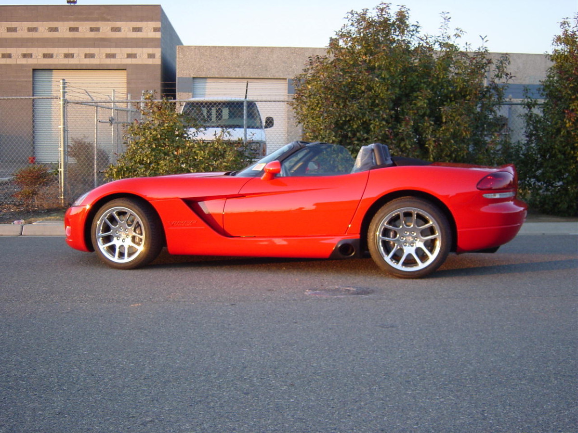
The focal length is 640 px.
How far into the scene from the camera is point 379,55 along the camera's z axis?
10070mm

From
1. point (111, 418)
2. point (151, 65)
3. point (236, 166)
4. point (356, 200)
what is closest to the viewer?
point (111, 418)

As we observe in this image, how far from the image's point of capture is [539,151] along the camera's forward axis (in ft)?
36.6

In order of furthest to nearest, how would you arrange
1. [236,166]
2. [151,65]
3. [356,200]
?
[151,65] > [236,166] > [356,200]

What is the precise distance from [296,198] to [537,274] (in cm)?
251

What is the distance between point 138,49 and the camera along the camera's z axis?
26.1 meters

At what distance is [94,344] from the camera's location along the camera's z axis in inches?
158

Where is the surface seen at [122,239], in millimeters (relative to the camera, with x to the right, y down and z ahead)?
(-1652, 226, 6359)

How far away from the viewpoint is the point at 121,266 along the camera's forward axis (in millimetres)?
6328

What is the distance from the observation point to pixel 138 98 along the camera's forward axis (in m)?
26.4

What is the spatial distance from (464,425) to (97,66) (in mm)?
25865

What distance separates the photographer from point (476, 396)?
3246mm

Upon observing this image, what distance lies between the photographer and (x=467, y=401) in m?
3.17

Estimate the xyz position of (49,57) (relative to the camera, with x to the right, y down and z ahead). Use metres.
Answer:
(-9.84, -6.53, 26.44)

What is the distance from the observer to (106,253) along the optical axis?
20.9ft

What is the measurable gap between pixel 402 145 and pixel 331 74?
163cm

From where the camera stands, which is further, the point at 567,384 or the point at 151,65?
the point at 151,65

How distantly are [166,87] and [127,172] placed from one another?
55.8 ft

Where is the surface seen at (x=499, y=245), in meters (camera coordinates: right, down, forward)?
(1.99, 0.28, 6.09)

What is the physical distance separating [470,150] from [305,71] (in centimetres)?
314

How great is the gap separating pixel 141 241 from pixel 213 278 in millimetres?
866

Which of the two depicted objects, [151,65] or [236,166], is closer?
[236,166]
